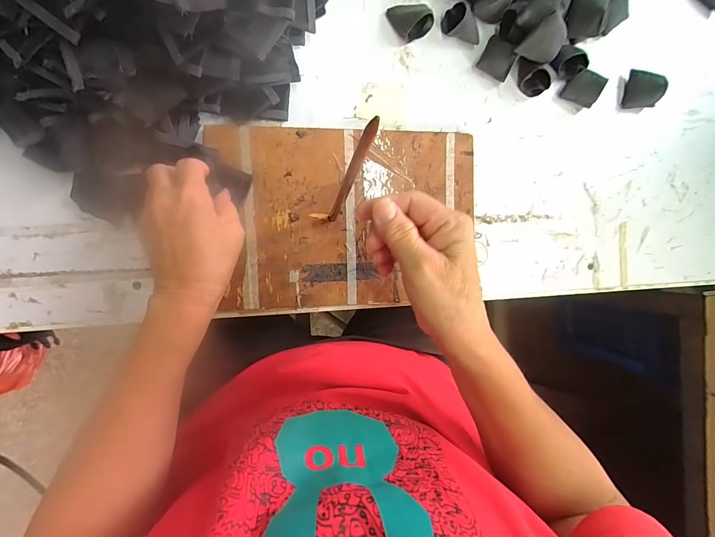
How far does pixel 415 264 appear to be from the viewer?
22.0cm

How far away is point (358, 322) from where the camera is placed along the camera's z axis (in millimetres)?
488

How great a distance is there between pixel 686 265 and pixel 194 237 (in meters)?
0.545

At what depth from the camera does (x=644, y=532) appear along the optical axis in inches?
8.50

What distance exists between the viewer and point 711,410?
17.40 inches

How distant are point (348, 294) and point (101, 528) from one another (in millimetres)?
251

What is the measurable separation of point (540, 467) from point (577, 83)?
0.391m

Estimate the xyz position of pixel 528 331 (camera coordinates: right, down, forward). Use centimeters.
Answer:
(55.1, 20.2, 112.8)

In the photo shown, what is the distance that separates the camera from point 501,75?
37.4 centimetres

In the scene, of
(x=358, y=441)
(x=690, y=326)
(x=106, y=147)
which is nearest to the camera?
(x=358, y=441)

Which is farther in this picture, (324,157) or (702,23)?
(702,23)

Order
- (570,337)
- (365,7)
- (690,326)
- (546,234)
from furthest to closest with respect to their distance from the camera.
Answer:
(570,337) > (690,326) > (546,234) > (365,7)

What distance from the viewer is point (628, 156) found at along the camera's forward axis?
413 millimetres

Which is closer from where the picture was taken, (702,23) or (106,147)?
(106,147)

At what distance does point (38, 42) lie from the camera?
24.8 cm

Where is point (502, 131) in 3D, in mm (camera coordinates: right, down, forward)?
(161, -152, 387)

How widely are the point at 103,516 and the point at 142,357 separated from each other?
10.4 cm

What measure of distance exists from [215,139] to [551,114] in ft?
1.202

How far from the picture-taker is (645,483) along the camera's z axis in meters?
0.789

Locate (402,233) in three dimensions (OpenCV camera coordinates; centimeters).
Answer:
(2.9, -2.2, 22.4)

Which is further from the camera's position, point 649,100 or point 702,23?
point 702,23

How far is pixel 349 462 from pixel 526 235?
30.4 centimetres

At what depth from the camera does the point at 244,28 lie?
11.00 inches
